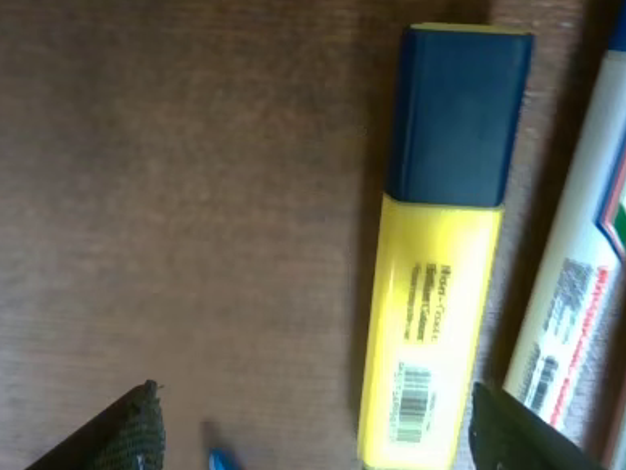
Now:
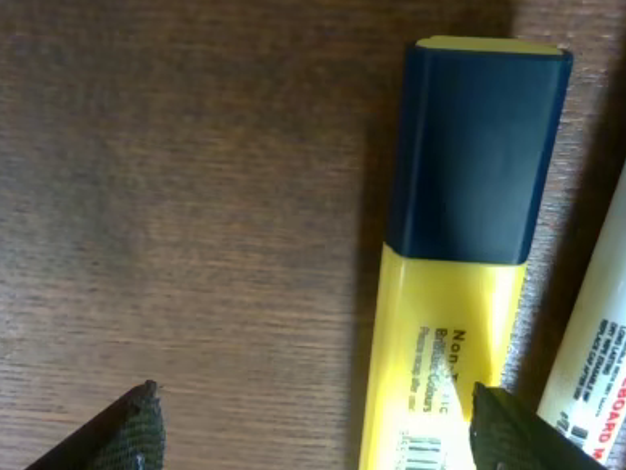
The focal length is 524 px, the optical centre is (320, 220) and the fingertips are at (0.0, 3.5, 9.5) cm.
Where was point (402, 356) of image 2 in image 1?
[398, 291]
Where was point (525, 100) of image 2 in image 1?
[496, 72]
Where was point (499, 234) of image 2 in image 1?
[478, 183]
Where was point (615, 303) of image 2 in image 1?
[576, 244]
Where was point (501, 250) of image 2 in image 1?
[481, 196]
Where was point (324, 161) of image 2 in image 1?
[333, 129]
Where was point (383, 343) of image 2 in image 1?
[382, 280]
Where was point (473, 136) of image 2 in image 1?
[456, 101]
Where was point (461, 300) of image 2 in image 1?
[447, 240]
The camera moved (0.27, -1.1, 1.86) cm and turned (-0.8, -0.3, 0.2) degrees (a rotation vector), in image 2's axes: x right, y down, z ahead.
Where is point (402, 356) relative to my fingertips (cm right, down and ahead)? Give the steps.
Match in image 1: (398, 291)
Lens distortion: small
Corrected for the turn = (398, 291) rotated by (0.8, 0.3, -0.2) degrees = (401, 283)
Disparity in y = 283 - 356 = -73 px
Pixels from centre = 283 - 220 = 63 px
Depth = (focal length * move down - pixels from centre * move ahead) / disparity = (524 * (-1.1) - 63 * 1.86) / (-73) = (-576.4 - 117.18) / (-73) = -693.58 / (-73) = 9.5 cm
Right of the camera = (x - centre x) * depth / focal length = (402 - 320) * 9.5 / 524 = 1.5 cm
Down from the camera = (y - centre y) * depth / focal length = (356 - 220) * 9.5 / 524 = 2.5 cm
From the fingertips = (right, down, depth) - fingertips = (1.5, 2.5, 9.5) - (0.0, 3.5, 9.5) = (1.5, -1.0, 0.0) cm
Between the fingers? yes
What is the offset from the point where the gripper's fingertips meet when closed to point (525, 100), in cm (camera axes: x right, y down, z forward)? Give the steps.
Match in image 1: (496, 72)
Lens distortion: small
Corrected for the turn = (496, 72) rotated by (0.8, 0.3, -0.2) degrees = (499, 63)
Disparity in y = 63 - 100 = -37 px
Pixels from centre = 63 - 220 = -157 px
Depth = (focal length * move down - pixels from centre * move ahead) / disparity = (524 * (-1.1) - (-157) * 1.86) / (-37) = (-576.4 - (-292.02)) / (-37) = -284.38 / (-37) = 7.7 cm
Right of the camera = (x - centre x) * depth / focal length = (525 - 320) * 7.7 / 524 = 3.0 cm
Down from the camera = (y - centre y) * depth / focal length = (100 - 220) * 7.7 / 524 = -1.8 cm
From the fingertips = (right, down, depth) - fingertips = (3.0, -1.8, 7.7) - (0.0, 3.5, 9.5) = (3.0, -5.3, -1.8) cm
Between the fingers? no
